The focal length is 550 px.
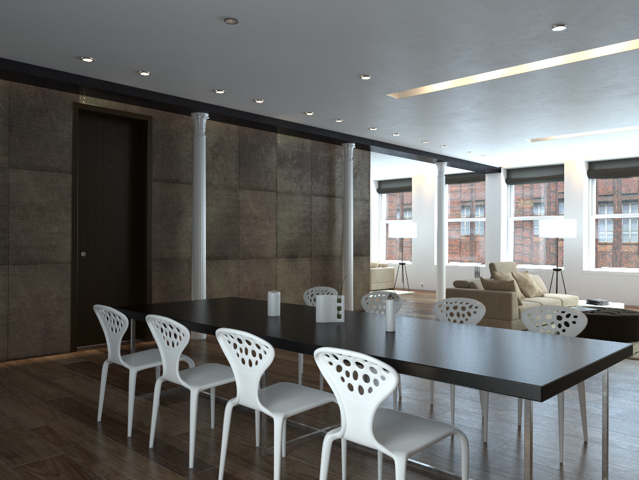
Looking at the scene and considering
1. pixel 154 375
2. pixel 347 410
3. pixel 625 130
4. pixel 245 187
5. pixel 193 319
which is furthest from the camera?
pixel 625 130

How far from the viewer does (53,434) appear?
3.58 meters

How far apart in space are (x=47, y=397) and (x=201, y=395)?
1220 millimetres

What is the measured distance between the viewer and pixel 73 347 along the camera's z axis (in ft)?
20.4

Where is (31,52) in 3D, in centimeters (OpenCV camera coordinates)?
(-267, -174, 513)

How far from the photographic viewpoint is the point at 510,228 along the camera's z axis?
1315cm

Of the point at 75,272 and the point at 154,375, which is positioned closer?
the point at 154,375

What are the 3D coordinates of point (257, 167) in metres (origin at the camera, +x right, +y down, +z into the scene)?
(-0.91, -1.06, 8.15)

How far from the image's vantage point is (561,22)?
4383 millimetres

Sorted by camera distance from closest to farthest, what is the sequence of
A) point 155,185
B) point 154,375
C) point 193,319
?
point 193,319, point 154,375, point 155,185

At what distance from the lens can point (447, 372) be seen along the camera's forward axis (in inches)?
90.4

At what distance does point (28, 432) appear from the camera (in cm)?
363

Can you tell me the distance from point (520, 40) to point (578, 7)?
0.71 meters

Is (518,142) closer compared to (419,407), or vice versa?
(419,407)

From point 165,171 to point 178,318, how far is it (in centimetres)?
372

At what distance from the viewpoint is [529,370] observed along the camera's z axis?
2271mm

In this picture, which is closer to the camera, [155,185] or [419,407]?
[419,407]

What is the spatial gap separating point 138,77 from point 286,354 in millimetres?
3398

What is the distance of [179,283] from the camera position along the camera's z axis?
720cm

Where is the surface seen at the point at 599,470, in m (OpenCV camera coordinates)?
(1.55, 1.27, 3.06)

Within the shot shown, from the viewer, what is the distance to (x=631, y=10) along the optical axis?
414cm

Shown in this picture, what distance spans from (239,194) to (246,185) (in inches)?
6.9

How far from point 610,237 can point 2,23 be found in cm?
1140
